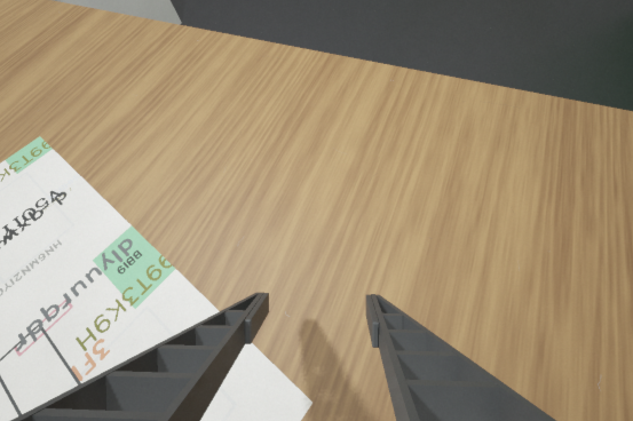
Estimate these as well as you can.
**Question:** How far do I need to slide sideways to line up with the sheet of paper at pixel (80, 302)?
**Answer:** It comes to 5.7 in to the left.

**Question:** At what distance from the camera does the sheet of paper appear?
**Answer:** 7.1 in, roughly.

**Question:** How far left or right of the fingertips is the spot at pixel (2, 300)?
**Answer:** That's 7.7 in to the left.

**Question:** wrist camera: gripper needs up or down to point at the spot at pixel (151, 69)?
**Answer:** In the picture, up.

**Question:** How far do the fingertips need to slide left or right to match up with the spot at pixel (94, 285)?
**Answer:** Looks like 5.5 in to the left.

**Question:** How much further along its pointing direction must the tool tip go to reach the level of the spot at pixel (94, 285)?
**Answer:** 1.6 in from the fingertips.

